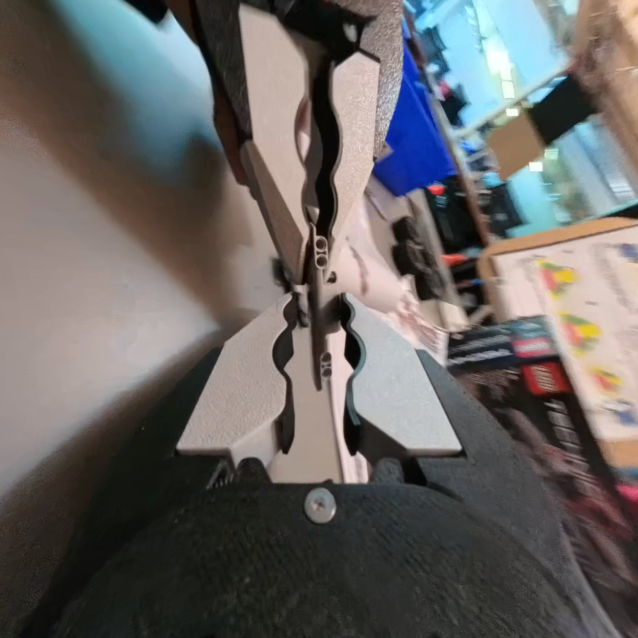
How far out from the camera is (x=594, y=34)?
452.1 cm

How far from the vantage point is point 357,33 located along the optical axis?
4.61 inches

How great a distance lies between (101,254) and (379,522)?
143mm

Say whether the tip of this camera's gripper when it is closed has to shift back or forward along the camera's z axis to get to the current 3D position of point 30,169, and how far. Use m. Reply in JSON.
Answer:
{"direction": "back", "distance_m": 0.045}

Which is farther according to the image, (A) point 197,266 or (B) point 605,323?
(B) point 605,323

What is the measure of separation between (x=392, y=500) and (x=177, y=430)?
5.2 cm

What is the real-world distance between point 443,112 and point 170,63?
2711 mm

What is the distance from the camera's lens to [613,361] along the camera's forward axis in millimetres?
368

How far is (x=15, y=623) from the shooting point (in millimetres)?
75

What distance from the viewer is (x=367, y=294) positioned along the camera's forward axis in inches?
10.50

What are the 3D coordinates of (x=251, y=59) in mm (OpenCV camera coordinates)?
(-25, -96, 99)

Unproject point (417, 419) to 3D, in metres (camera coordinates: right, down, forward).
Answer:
(0.026, 0.026, 0.070)

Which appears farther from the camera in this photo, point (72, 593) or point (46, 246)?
point (46, 246)

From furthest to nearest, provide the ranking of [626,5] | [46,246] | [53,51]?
[626,5]
[53,51]
[46,246]

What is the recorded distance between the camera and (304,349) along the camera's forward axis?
0.645 feet

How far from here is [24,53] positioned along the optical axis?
0.117 metres

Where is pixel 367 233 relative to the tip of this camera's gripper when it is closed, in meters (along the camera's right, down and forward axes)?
(0.063, -0.098, 0.197)

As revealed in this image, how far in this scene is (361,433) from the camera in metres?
0.071

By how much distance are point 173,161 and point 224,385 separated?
0.151 m

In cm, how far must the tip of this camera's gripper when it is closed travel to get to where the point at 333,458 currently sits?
11.5

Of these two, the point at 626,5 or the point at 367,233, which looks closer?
the point at 367,233

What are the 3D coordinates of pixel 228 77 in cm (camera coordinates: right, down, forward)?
(-3.3, -8.8, 9.7)

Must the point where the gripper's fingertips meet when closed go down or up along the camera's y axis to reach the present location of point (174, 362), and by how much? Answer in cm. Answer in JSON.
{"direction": "down", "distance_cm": 3.5}

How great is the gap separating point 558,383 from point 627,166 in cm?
707.9

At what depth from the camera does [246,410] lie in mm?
72

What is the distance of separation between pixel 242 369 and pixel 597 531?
0.371m

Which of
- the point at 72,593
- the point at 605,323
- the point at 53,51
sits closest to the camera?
the point at 72,593
